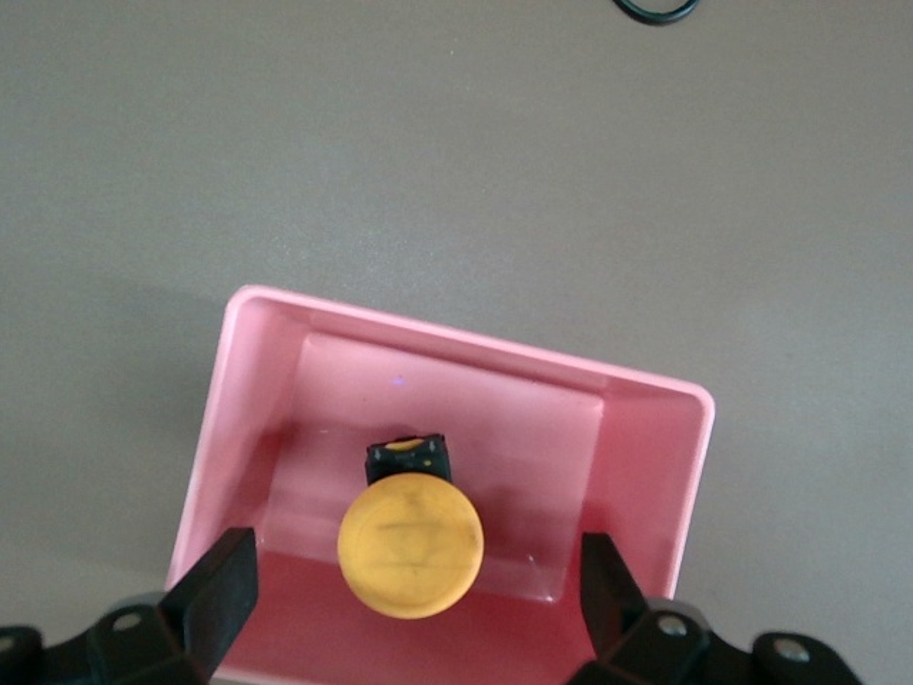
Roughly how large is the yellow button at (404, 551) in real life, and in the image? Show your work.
Physical span ≈ 3.8 cm
Opposite edges: (359, 597), (463, 494)
Apparent span = √((463 − 359)² + (597 − 494)²) = 146 px
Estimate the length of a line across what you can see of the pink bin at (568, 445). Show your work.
Physical span ≈ 14.2 cm
Opposite edges: (193, 470), (675, 578)
Apparent span = √((675 − 193)² + (578 − 470)²) = 494 px
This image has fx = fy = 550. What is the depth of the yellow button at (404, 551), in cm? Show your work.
Distance from the camera = focal length × physical span / apparent span = 550 × 3.8 / 146 = 14.3 cm
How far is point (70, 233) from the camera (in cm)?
21.4
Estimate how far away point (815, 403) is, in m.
0.24
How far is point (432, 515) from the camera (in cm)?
14.5
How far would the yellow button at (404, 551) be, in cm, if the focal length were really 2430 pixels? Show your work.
Distance from the camera = focal length × physical span / apparent span = 2430 × 3.8 / 146 = 63.2 cm
